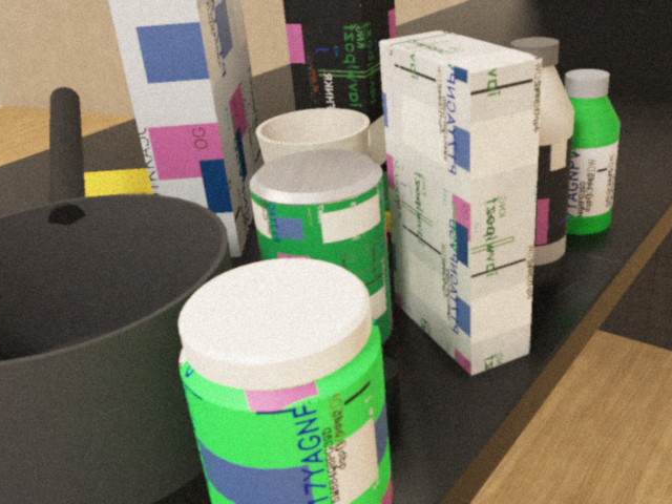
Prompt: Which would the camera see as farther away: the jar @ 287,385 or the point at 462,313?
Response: the point at 462,313

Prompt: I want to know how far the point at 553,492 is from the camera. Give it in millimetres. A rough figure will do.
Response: 1501 millimeters

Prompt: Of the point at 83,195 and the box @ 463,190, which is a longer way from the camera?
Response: the point at 83,195

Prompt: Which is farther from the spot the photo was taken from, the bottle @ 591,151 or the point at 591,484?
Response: the point at 591,484

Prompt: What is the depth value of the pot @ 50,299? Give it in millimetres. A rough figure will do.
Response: 445 millimeters

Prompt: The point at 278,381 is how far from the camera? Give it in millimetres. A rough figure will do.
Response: 247 millimeters

